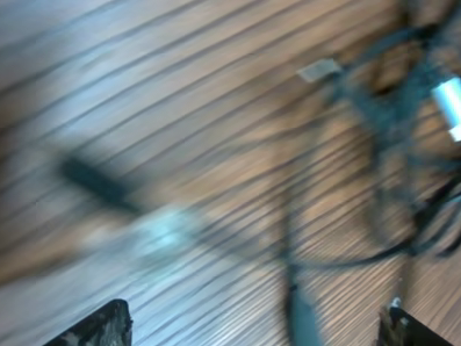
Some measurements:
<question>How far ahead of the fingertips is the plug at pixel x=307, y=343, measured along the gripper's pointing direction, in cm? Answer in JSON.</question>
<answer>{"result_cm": 5.5}</answer>
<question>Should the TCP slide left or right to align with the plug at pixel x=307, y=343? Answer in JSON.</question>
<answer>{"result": "right"}</answer>
